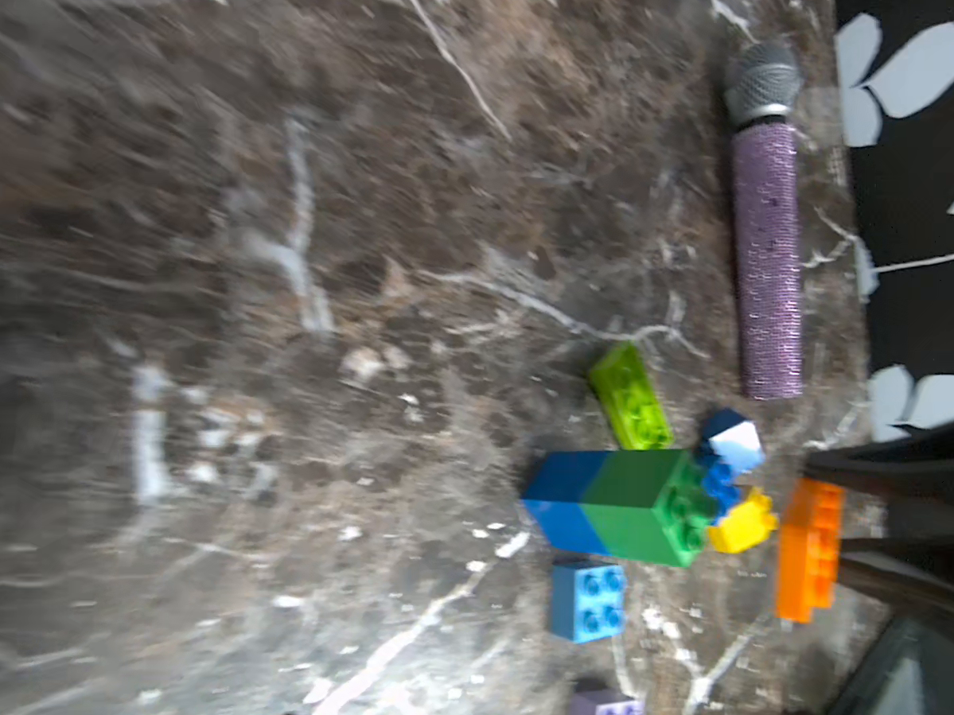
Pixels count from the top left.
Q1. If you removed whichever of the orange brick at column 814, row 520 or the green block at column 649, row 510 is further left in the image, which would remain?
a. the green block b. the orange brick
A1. b.

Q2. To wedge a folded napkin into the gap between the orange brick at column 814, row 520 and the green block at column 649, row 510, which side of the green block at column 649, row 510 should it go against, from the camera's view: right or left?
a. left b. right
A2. b.

